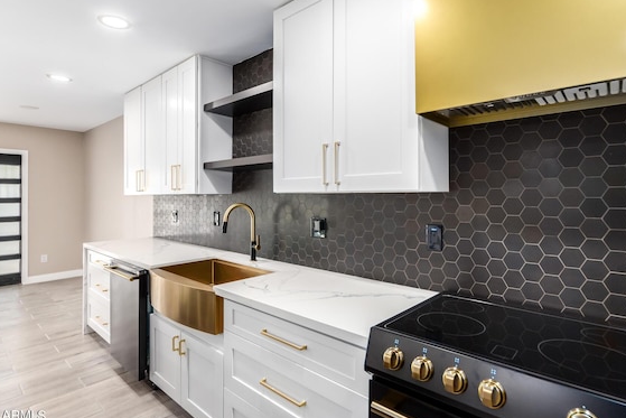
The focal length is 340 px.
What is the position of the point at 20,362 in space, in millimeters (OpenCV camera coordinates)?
(-2316, 1214, 2869)

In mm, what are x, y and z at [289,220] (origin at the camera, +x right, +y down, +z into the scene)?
(-152, 72, 2281)

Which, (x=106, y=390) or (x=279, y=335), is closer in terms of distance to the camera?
(x=279, y=335)

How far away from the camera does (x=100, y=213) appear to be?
17.6 feet

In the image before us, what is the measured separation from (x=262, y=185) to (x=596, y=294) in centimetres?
195

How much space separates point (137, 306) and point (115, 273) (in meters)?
0.36

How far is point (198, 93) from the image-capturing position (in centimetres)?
254

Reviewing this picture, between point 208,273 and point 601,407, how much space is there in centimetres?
226

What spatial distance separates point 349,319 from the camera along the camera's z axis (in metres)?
1.24

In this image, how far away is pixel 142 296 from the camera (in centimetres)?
228

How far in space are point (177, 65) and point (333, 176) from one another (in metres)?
1.91

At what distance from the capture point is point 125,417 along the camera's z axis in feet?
7.06

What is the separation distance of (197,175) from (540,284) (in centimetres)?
220

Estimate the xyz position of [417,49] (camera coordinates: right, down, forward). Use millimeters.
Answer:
(376, -574, 1210)

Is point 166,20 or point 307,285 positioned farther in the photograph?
point 166,20

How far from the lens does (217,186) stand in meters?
2.66

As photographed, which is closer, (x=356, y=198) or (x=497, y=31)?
(x=497, y=31)

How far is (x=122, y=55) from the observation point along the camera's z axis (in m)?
2.56

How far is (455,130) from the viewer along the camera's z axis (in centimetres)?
149

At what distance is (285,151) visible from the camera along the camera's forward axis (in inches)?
72.1

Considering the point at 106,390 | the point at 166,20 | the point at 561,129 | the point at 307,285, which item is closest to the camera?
the point at 561,129

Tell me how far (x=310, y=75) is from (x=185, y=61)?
144 cm

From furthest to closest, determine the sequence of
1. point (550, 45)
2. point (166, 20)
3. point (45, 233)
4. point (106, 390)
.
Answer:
point (45, 233)
point (106, 390)
point (166, 20)
point (550, 45)
